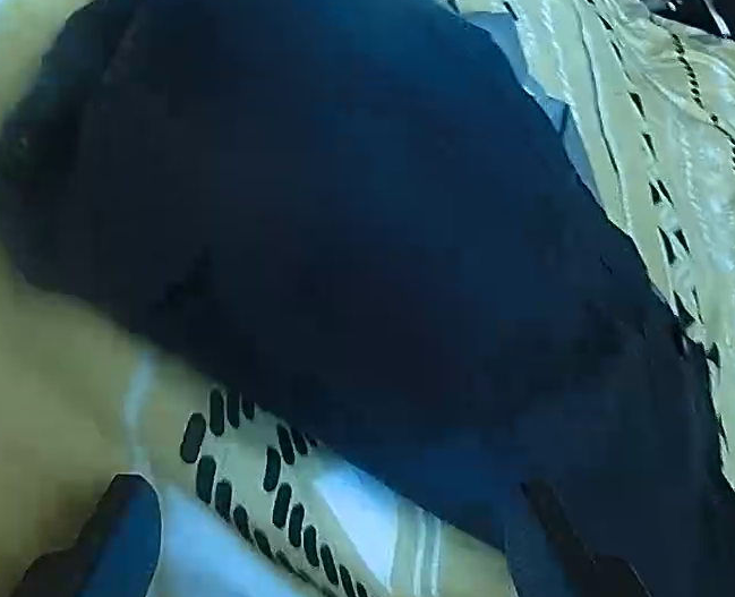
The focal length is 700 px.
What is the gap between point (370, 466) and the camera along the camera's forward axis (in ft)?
0.644

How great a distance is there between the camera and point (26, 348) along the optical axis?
0.130m

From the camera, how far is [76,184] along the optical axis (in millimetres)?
147

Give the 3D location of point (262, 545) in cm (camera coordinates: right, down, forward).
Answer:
(-2.5, 5.8, 15.7)

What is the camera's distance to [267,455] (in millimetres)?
170

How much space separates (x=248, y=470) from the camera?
0.163 metres

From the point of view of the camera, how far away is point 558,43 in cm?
63.7

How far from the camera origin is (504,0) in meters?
0.540

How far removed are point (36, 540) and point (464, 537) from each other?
0.147m

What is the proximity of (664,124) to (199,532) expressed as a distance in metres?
0.926

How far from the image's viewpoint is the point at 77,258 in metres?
0.145

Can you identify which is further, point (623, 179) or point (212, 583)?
point (623, 179)

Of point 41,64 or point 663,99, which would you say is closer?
point 41,64

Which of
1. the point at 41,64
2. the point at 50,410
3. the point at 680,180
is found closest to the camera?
the point at 50,410

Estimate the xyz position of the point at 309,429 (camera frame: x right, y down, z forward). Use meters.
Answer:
(-0.015, 0.035, 0.184)

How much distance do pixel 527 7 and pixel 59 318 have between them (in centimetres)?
56.6

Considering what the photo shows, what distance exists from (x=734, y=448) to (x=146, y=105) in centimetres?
66.0
